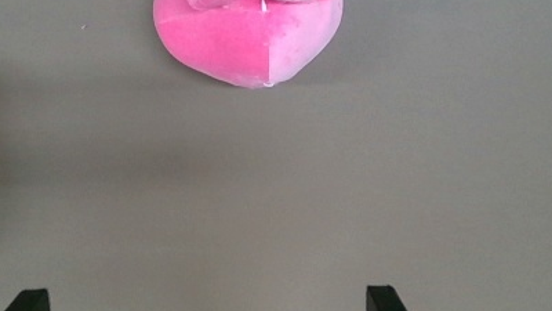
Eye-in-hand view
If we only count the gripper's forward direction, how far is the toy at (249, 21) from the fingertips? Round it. Roughly 31 cm ahead of the tips.
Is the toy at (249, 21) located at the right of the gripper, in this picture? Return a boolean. True
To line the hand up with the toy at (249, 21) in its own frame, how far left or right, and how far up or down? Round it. Go 2 cm to the right and 9 cm up.
